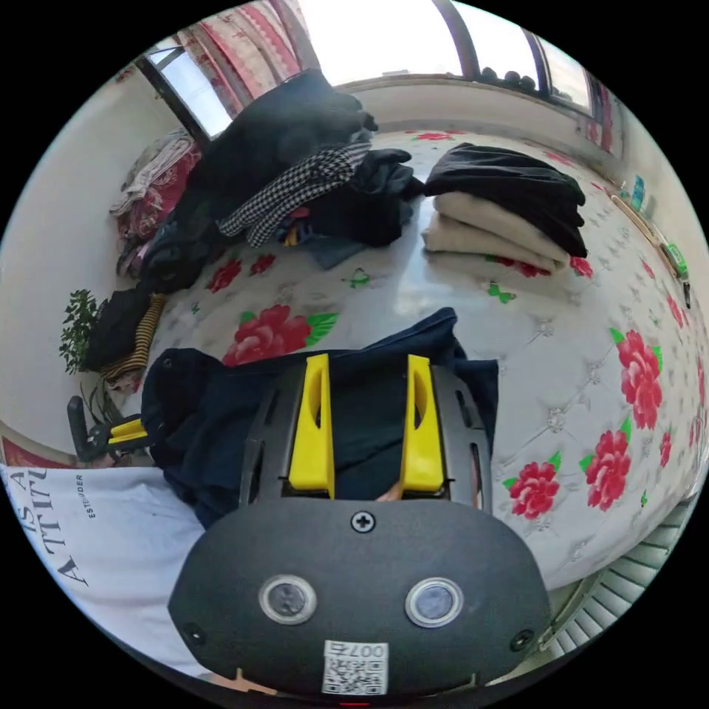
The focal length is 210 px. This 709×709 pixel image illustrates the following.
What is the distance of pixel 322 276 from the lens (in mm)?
400

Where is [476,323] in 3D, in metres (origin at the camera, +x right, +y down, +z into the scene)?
(0.185, -0.061, 0.283)

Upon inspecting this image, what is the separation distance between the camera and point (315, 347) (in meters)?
0.337

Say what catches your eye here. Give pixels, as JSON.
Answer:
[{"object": "mattress", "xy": [591, 310]}]

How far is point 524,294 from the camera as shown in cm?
27.7

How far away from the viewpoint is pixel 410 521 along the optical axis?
0.044 meters

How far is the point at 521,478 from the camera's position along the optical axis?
0.194m

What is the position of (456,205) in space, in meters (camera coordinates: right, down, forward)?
(0.169, -0.265, 0.267)

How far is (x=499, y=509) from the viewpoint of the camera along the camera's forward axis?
188mm

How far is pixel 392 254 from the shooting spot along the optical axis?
0.374 meters

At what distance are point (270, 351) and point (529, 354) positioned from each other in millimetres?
431

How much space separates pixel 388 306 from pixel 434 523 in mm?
322

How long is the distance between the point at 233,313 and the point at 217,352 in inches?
4.06

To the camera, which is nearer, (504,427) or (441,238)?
(504,427)

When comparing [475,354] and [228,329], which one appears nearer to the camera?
[475,354]

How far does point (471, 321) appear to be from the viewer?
286 millimetres

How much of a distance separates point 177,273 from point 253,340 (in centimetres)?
60.9

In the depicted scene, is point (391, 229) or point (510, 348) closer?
point (510, 348)
